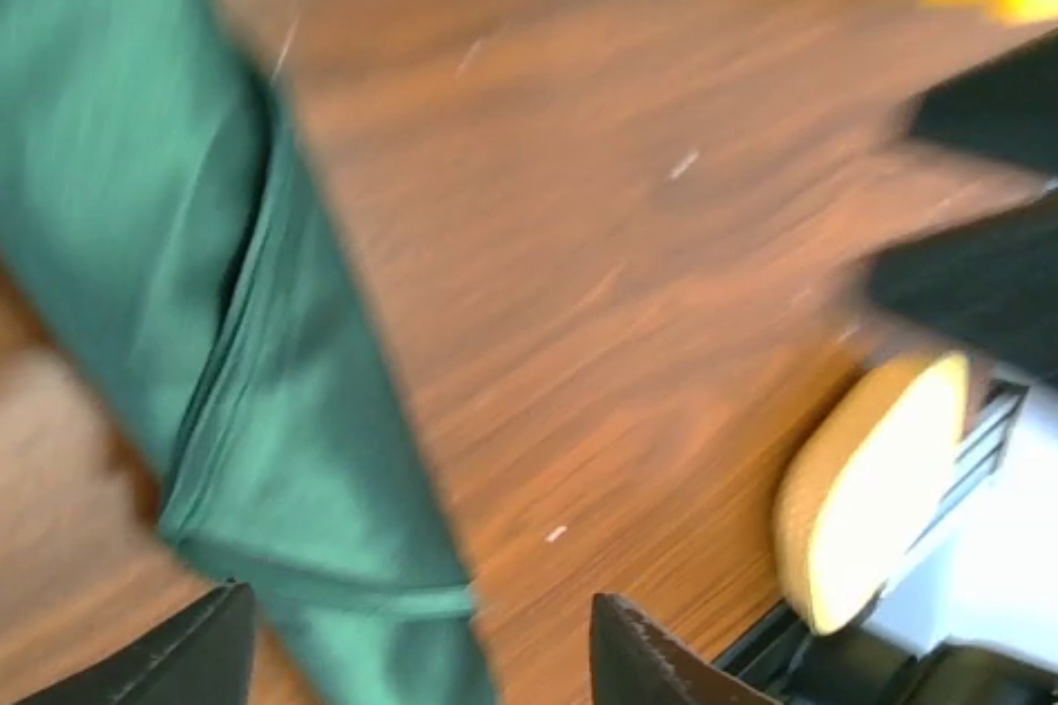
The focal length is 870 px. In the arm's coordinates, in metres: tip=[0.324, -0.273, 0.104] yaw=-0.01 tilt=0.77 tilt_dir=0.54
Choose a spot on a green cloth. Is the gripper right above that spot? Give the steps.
Green cloth: pixel (59, 61)
Spot straight below the gripper: (238, 470)
Offset right in the image ≈ -0.022 m
Offset up in the image ≈ 0.084 m
Image right, in the arm's axes = (cos(yaw), sin(yaw)) = (cos(-0.01), sin(-0.01)) = (1.000, -0.010)
Image up, in the arm's axes = (-sin(yaw), cos(yaw)) = (0.010, 1.000)
Move = offset right × image right + offset up × image up = -0.022 × (1.000, -0.010) + 0.084 × (0.010, 1.000) = (-0.021, 0.084) m
Goal = tip + move = (0.324, -0.273) + (-0.021, 0.084) = (0.303, -0.189) m
Length of the move = √((-0.021)² + 0.084²) = 0.087 m
Lined up (within 0.02 m)? 0.087 ≥ 0.02, so no
